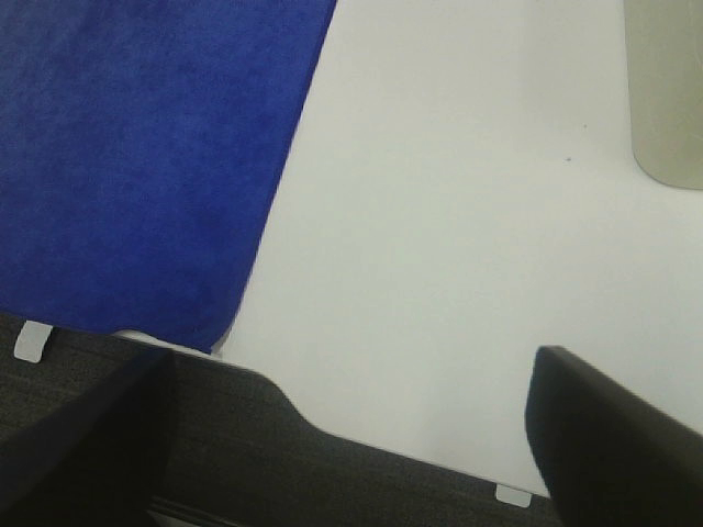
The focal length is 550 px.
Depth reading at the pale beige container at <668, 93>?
36.3 cm.
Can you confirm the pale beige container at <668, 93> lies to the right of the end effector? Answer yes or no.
Yes.
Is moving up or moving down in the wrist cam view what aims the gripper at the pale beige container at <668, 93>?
Up.
